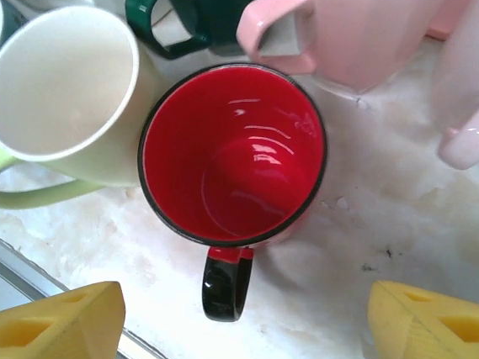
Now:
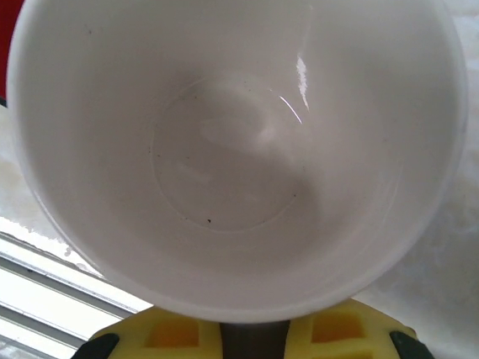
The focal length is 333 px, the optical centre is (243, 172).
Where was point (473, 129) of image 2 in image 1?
out of view
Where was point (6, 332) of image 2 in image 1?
out of view
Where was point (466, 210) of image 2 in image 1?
out of view
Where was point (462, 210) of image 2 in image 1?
out of view
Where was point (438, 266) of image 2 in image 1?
out of view
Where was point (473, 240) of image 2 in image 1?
out of view
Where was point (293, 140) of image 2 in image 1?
out of view
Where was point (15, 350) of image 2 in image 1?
out of view
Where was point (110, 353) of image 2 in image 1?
on the gripper
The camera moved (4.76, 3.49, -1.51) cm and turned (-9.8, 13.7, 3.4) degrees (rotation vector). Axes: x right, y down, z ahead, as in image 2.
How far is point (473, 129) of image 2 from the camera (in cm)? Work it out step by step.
In image 1: out of view, so can't triangulate
Depth ≈ 25.4 cm
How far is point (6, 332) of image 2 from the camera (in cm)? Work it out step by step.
In image 1: out of view, so can't triangulate
Depth ≈ 22.1 cm
